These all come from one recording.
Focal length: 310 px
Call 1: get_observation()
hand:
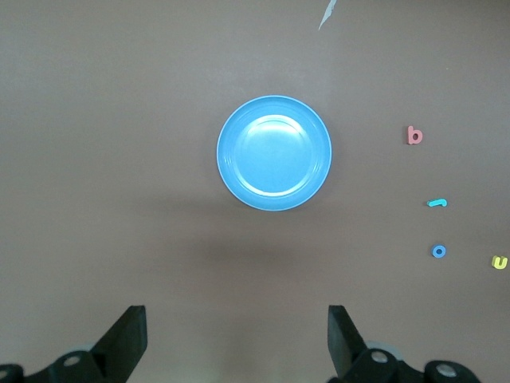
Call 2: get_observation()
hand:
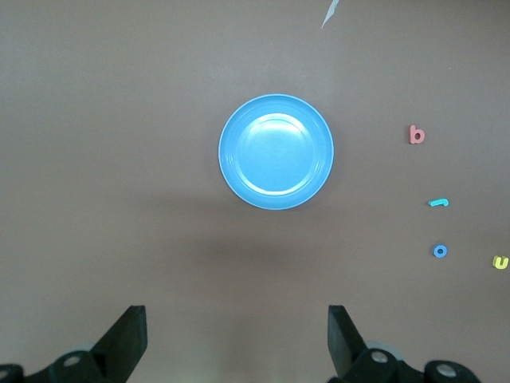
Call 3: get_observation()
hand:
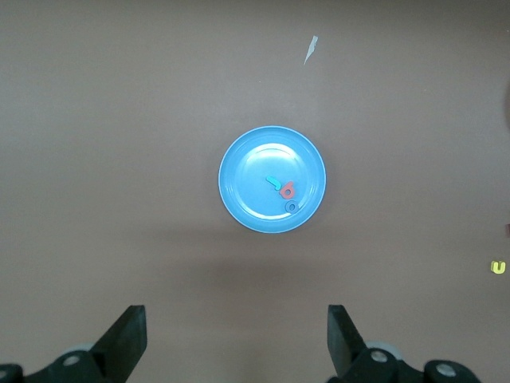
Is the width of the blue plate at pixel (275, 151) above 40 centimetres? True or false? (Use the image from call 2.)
false
